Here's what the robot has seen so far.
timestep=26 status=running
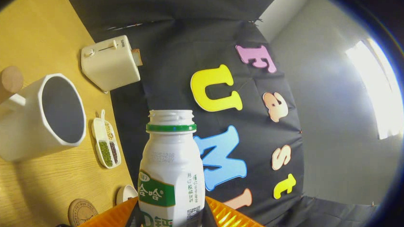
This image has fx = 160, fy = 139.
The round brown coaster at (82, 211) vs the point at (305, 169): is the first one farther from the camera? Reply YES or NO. NO.
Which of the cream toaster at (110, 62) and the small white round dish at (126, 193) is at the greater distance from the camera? cream toaster
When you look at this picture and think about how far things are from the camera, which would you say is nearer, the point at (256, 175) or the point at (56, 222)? point at (56, 222)
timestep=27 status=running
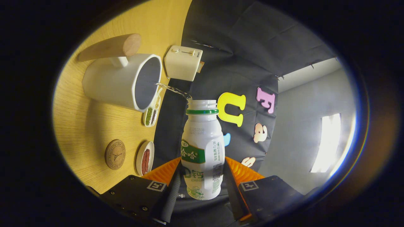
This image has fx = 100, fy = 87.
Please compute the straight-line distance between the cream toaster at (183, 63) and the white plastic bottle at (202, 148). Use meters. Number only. 0.477
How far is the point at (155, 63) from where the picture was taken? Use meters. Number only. 0.116
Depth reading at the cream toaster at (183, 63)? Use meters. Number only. 0.425
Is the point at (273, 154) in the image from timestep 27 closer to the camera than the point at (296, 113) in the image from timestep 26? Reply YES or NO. NO.
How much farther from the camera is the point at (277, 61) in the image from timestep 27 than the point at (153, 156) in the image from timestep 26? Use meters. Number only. 0.846
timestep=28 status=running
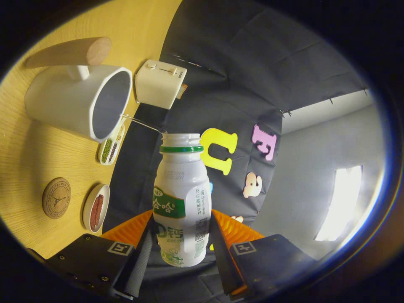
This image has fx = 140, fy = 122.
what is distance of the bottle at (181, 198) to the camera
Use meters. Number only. 0.097
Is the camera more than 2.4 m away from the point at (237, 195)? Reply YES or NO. NO.
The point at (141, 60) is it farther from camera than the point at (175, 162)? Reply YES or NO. YES.
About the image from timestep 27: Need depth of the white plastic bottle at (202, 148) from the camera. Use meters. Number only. 0.100
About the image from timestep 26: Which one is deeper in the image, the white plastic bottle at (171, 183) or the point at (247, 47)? point at (247, 47)
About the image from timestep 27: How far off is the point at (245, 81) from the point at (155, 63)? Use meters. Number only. 1.242
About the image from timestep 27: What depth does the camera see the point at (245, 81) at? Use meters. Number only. 1.135
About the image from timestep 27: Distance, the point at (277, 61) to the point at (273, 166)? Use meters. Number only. 2.165
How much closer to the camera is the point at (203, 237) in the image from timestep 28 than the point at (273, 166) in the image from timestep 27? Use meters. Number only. 1.436
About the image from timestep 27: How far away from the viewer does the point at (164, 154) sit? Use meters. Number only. 0.759
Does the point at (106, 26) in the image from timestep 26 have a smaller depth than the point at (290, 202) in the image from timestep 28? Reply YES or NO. YES.
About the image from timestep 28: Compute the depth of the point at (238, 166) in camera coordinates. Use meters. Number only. 1.130
